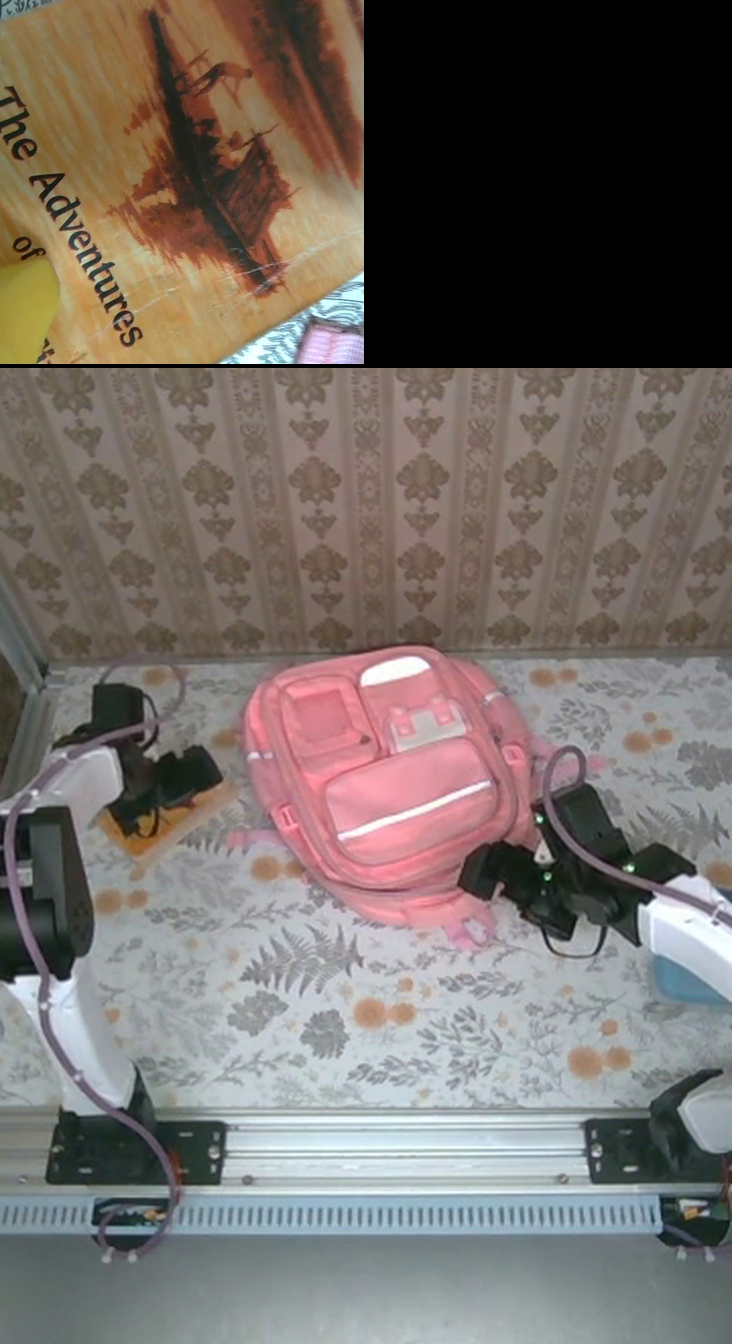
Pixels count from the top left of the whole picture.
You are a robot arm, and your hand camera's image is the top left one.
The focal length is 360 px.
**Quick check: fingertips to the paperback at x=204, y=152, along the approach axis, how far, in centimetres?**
1.7

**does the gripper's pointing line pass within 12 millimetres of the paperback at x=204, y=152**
Nope.

